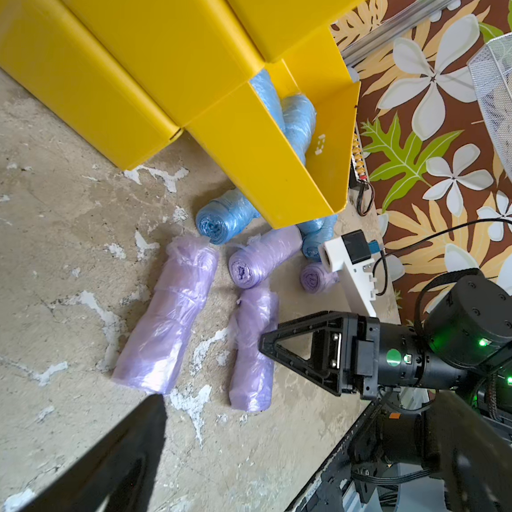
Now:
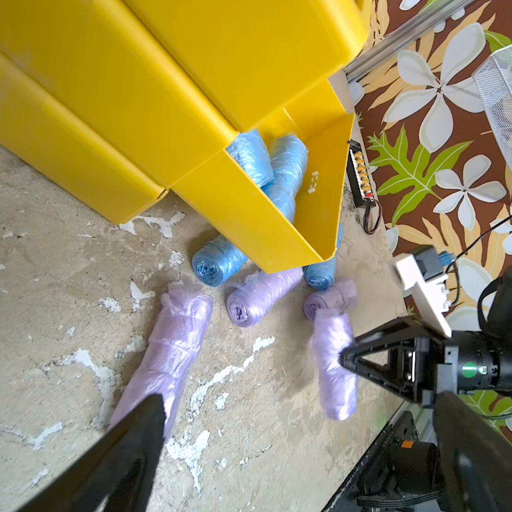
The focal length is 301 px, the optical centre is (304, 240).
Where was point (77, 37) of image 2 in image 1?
out of view
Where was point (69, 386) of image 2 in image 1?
[75, 326]
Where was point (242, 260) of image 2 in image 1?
[246, 220]
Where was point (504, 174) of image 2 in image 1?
[492, 163]
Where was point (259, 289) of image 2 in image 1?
[261, 250]
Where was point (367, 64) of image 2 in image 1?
[363, 49]
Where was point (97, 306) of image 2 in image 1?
[102, 251]
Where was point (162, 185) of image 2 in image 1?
[176, 124]
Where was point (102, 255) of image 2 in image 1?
[107, 200]
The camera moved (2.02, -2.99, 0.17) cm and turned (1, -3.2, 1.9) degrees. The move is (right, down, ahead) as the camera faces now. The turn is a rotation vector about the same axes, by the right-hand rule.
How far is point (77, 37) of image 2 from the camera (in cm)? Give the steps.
Same point in image 1: out of view, so can't triangulate
Depth ~ 13.1 cm
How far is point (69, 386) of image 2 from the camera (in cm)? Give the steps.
Same point in image 1: (75, 326)
Lens distortion: small, but non-square pixels can throw off triangulation
Depth ~ 19.5 cm
